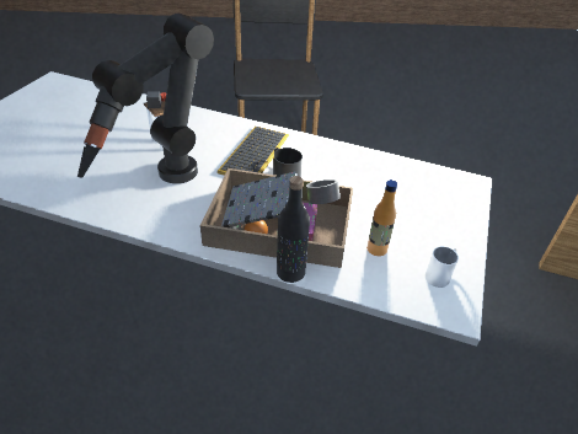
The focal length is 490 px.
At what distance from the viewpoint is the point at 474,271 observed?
50.94 inches

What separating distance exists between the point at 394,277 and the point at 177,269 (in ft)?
3.82

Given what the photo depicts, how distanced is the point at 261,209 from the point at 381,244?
335 millimetres

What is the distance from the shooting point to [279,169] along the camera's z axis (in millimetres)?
1516

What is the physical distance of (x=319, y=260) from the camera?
50.47 inches

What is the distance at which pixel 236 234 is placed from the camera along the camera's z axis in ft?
4.19

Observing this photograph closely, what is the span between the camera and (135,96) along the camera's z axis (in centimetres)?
136.3

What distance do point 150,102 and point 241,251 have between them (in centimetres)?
60.1

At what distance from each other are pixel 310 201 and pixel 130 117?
2.710 feet

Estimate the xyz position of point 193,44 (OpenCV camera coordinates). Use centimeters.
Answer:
(-24.8, -45.1, 130.5)

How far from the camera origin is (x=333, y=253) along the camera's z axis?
4.123 feet

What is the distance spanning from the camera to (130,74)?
1319mm

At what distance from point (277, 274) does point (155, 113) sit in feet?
2.23

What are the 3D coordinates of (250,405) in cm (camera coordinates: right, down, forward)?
(-13.3, 65.4, 169.1)

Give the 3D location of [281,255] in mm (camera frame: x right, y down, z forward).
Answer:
(-18, 94, 1194)

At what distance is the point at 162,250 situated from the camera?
52.64 inches

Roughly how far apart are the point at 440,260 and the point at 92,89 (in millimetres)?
1469

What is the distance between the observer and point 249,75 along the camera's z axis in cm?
254.9
